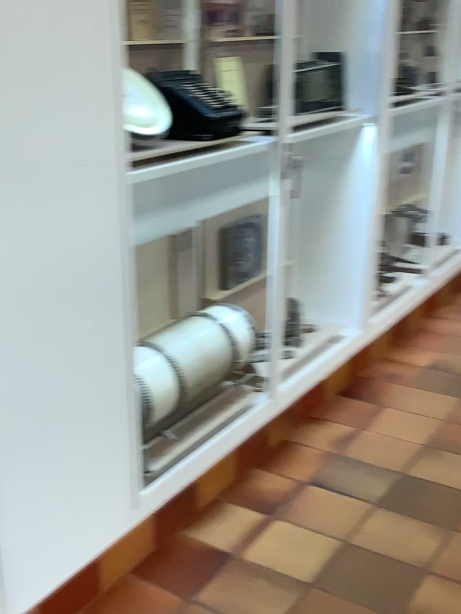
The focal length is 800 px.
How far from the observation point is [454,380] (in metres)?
3.66

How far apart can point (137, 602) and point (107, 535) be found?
20 centimetres

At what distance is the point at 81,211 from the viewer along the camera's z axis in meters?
1.98

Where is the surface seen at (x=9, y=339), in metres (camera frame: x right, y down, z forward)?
(-0.50, 0.07, 1.80)

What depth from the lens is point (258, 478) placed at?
282cm

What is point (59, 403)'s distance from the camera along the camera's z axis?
6.48 ft

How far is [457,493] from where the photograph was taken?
2.75 metres

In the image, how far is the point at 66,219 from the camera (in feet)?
6.32

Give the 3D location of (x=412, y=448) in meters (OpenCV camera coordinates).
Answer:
(0.69, 0.54, 3.06)

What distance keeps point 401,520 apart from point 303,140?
166 centimetres

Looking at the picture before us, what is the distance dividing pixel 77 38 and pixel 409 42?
1.98m

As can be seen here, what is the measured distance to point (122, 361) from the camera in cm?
213

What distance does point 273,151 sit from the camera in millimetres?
3259

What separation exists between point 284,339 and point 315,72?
3.80 ft

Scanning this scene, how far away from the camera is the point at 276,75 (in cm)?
317

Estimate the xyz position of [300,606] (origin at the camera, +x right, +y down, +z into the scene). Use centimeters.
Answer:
(19, 83, 219)

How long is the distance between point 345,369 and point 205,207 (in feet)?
3.77

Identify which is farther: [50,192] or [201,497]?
[201,497]

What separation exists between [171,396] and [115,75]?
110cm
